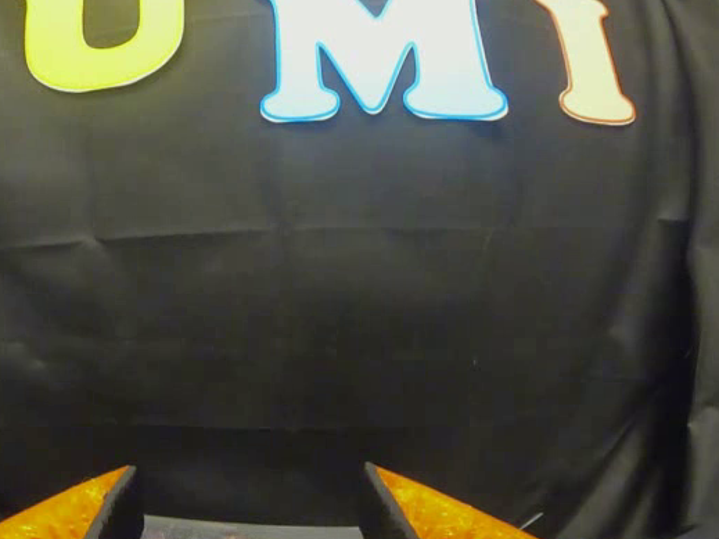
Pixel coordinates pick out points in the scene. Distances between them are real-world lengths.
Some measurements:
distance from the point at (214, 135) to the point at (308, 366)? 17.6 in
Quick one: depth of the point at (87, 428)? 27.4 in
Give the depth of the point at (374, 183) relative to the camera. 25.9 in
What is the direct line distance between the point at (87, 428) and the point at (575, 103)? 43.0 in
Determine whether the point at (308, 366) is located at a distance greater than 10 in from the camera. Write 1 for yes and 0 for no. 1
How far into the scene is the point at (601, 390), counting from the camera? 32.3 in
